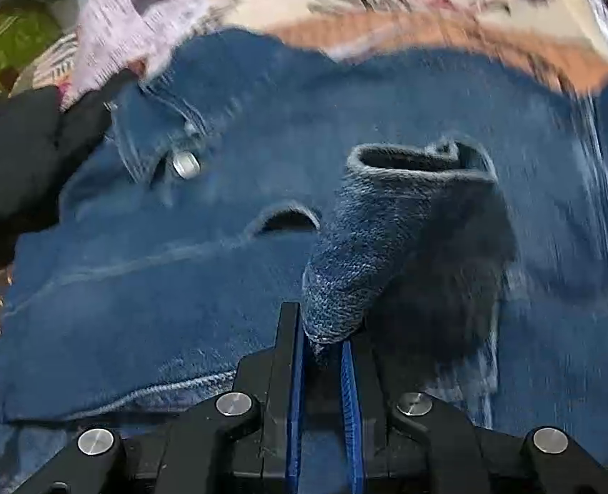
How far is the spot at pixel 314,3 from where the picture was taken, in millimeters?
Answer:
The spot at pixel 314,3 sits about 391 millimeters away.
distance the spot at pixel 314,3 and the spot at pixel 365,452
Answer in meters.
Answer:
approx 0.424 meters
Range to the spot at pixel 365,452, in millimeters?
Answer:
Close to 69 millimeters.
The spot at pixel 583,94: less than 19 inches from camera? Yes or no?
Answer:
yes
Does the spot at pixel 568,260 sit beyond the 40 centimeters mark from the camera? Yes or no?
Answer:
no
